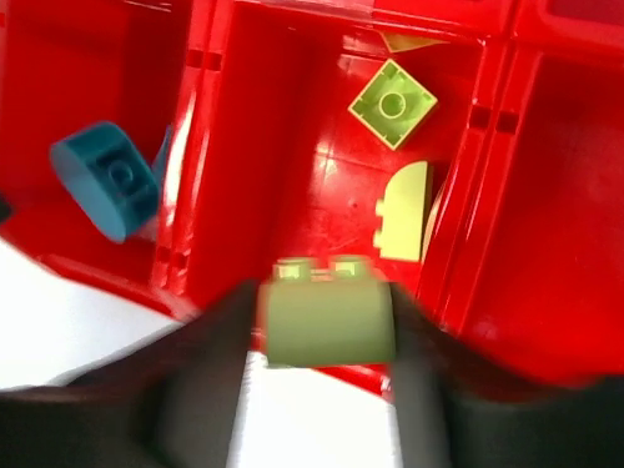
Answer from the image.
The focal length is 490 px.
Prompt: Given 0.28m, is the yellow-green brick seen at (328, 311) nearer the camera than that?
Response: Yes

Prompt: For this photo, is the spot at pixel (610, 139) or the spot at pixel (429, 290) closer to the camera?
Response: spot at pixel (429, 290)

Prompt: I need the actual distance from the spot at pixel (577, 231) to the yellow-green brick seen at (328, 311), not the on-screen one. I need it in meters. Number only.
Response: 0.163

Prompt: Next, the distance between the spot at pixel (416, 184) and the spot at pixel (429, 290). I need it in meters. Number only.
Response: 0.056

Prompt: Quick check: how far is the spot at pixel (302, 224) from the spot at pixel (201, 285)? I need it in meters. Number only.
Response: 0.071

Prompt: Depth to the spot at pixel (201, 285), please. I need it in meters. Number only.
Response: 0.237

Prompt: Which one is more in the foreground, the spot at pixel (562, 110) or the spot at pixel (302, 224)?
Response: spot at pixel (562, 110)

Prompt: From the spot at pixel (562, 110), how far is the spot at pixel (610, 139)? I need it in meters. Number only.
Response: 0.026

